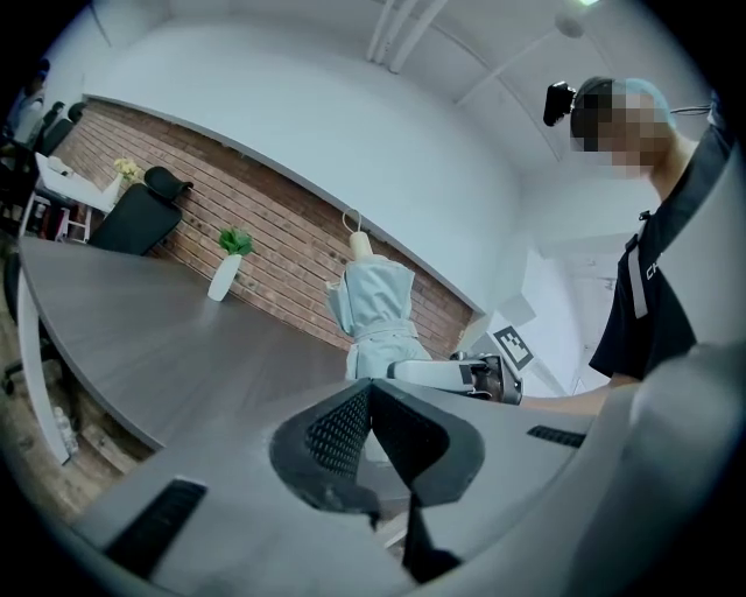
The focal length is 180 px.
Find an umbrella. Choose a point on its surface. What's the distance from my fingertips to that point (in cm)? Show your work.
Where the fingertips would meet: at (385, 375), depth ≈ 11.0 cm
Umbrella: at (375, 304), depth ≈ 18.2 cm
Ahead = object depth − fingertip depth = 18.2 − 11.0 = 7.2 cm
Right of the fingertips ≈ -0.5 cm
Down from the fingertips ≈ -4.3 cm
Total distance = √(ahead² + right² + down²) = √(7.2² + (-0.5)² + (-4.3)²) = 8.4 cm
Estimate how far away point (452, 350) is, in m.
1.301
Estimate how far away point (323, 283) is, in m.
0.946
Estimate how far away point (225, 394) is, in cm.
24.0
